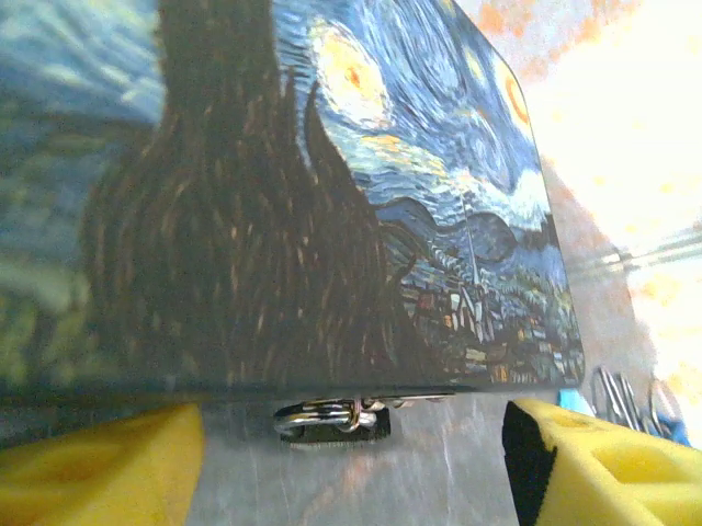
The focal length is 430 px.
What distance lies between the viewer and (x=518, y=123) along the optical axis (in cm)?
15.9

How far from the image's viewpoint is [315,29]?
79 mm

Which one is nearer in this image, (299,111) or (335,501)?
(299,111)

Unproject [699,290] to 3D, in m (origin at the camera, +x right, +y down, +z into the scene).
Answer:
(0.518, 0.039, 0.626)

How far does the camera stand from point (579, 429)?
0.075m

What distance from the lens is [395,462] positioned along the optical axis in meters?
0.173

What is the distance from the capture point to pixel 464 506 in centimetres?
19.8

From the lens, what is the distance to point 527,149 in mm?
158

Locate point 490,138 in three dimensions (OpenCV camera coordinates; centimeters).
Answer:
(4.5, -3.9, 13.2)

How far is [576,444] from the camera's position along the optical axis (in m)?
0.069

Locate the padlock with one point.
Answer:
(329, 420)

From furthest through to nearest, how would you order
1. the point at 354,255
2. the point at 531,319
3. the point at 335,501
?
the point at 335,501
the point at 531,319
the point at 354,255

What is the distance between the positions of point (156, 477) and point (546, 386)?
0.097 m

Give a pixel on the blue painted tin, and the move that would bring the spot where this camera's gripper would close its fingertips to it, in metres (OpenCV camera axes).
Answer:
[329, 185], offset (-0.004, -0.048, -0.023)

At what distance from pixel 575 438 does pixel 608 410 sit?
0.394 metres

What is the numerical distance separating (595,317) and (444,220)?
0.432m

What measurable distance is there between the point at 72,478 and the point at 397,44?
10.9 centimetres

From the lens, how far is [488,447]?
0.227 meters

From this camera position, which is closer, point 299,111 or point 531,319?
point 299,111
